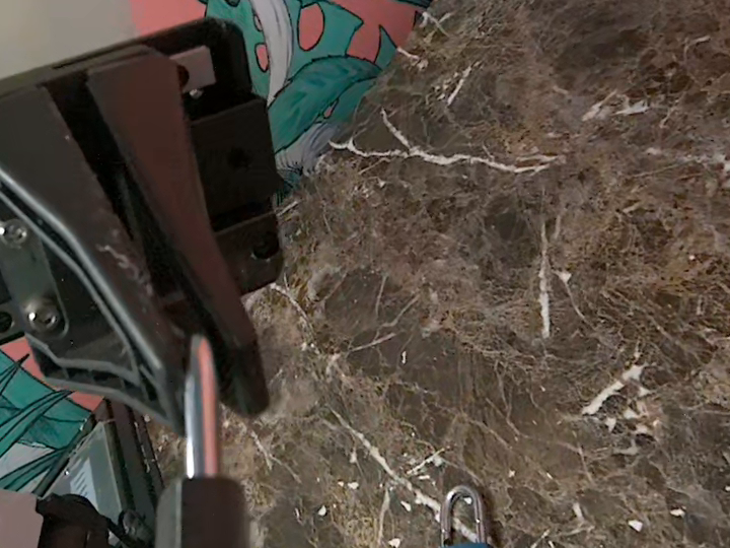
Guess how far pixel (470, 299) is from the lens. 53.2 cm
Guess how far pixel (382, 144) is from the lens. 69.8 cm
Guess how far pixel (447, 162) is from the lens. 62.0 cm
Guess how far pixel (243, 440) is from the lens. 61.4 cm
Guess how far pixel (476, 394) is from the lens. 49.2 cm
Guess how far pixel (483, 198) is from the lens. 57.4 cm
